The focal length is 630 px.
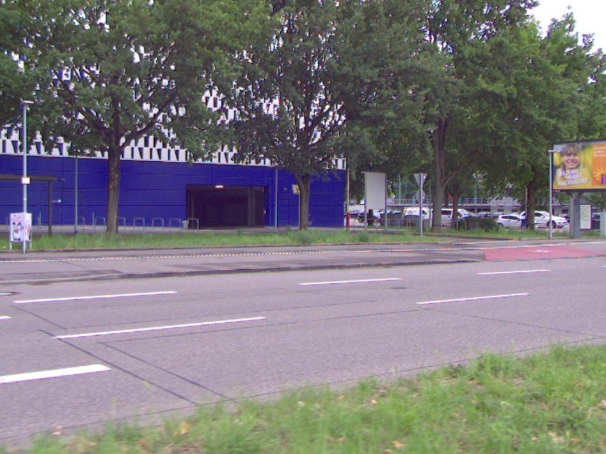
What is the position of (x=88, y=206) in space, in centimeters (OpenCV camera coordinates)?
(-1361, -125, 3842)

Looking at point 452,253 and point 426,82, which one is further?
point 426,82

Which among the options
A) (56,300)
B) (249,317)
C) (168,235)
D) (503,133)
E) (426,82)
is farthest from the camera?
(503,133)

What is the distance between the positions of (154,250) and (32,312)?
37.3 feet

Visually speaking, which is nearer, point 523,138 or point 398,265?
point 398,265

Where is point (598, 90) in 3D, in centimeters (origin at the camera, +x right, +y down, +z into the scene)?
(2074, -949, 4941)

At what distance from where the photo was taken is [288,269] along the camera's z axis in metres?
16.5

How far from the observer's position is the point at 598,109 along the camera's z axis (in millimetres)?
48041

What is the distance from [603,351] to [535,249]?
22.1 meters

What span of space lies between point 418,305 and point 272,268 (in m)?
7.23

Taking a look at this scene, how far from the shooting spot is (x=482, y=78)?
3830 centimetres

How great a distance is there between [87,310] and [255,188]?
48.1 m

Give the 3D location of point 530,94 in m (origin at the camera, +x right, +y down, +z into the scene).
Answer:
(13.44, -7.69, 40.90)

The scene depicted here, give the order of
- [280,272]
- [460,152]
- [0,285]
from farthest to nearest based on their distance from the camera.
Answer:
1. [460,152]
2. [280,272]
3. [0,285]

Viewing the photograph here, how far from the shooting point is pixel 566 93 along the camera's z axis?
42.1m

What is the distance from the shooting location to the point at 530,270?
1707 cm

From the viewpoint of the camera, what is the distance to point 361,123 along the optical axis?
30.5 m

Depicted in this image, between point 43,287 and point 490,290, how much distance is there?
26.9ft

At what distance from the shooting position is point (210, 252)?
1946cm

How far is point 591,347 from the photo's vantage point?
20.6ft

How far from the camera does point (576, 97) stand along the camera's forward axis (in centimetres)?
4235

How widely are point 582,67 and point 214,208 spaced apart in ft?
116

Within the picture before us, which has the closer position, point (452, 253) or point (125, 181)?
point (452, 253)
